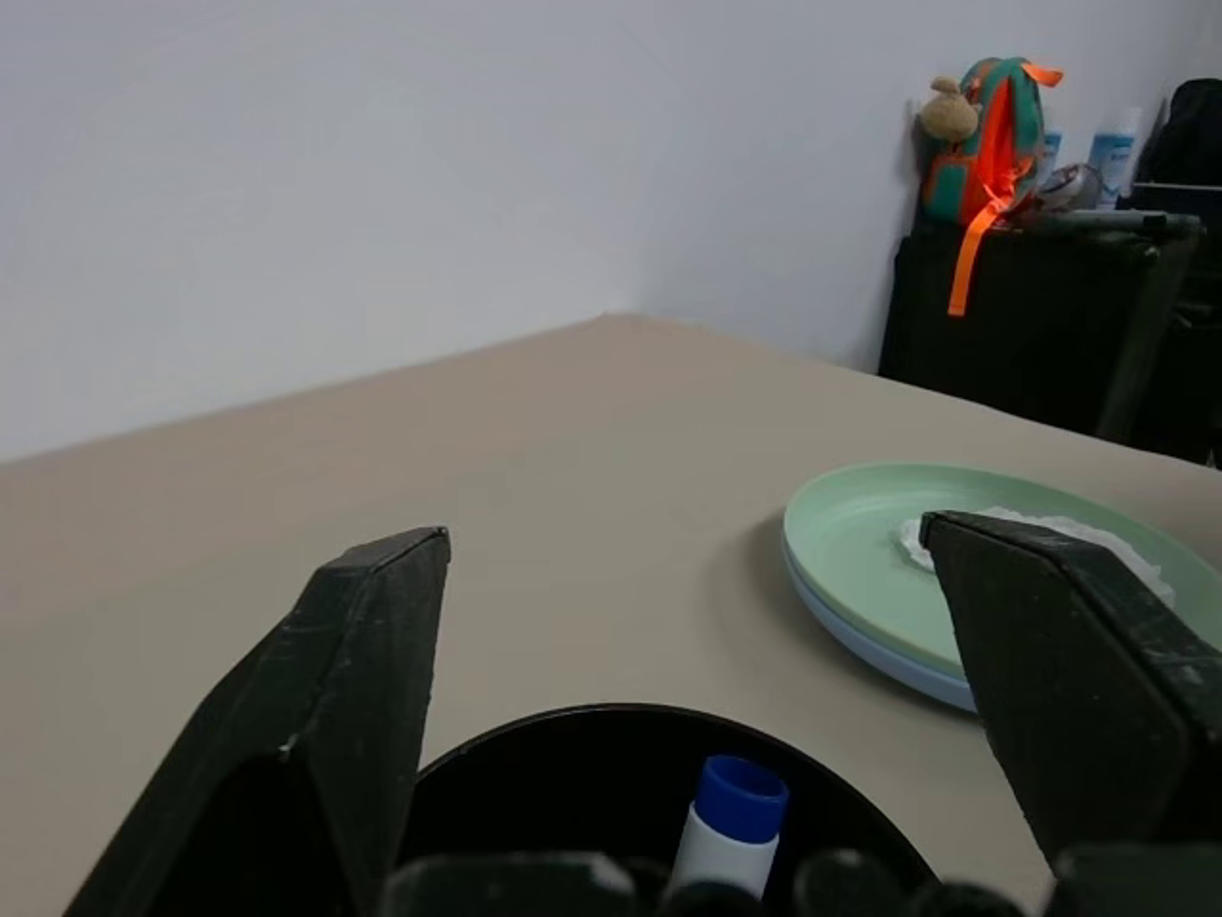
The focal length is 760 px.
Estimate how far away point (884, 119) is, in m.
0.965
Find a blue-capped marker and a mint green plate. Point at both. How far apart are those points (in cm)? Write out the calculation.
Blue-capped marker: pixel (732, 831), depth ≈ 18.3 cm
Mint green plate: pixel (842, 520), depth ≈ 39.7 cm
Gap in the image plane ≈ 10.9 cm
Depth gap = 39.7 − 18.3 = 21.4 cm
Total distance = √(gap in the image plane² + depth gap²) = √(10.9² + 21.4²) = 24.0 cm
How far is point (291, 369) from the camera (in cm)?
59.9
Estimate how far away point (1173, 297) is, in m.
0.935
